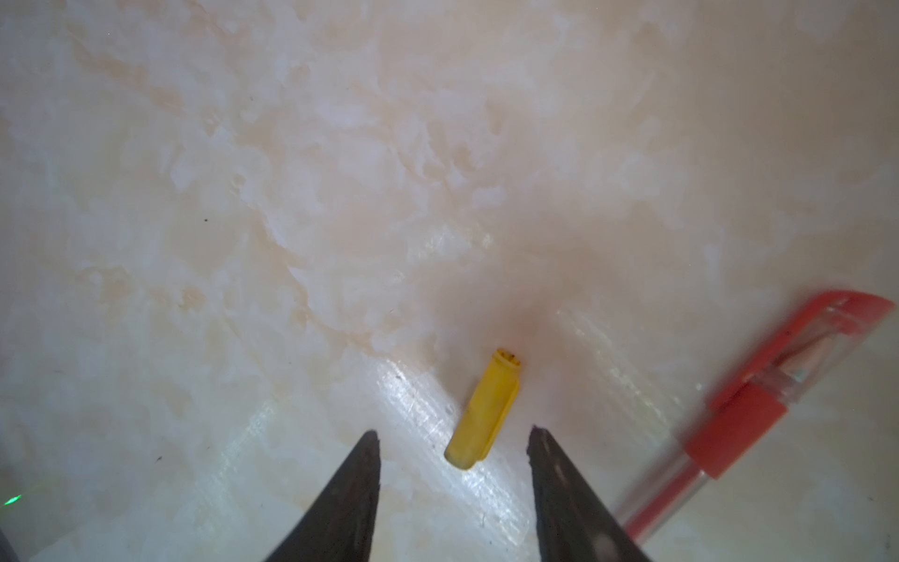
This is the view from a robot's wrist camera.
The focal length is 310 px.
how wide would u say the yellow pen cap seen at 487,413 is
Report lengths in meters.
approximately 0.015 m
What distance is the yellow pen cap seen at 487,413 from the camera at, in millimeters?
approximately 116 mm
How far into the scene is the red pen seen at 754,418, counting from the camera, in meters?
approximately 0.100 m
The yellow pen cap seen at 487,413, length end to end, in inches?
approximately 1.8 in
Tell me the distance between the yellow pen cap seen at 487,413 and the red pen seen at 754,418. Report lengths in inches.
approximately 3.3 in
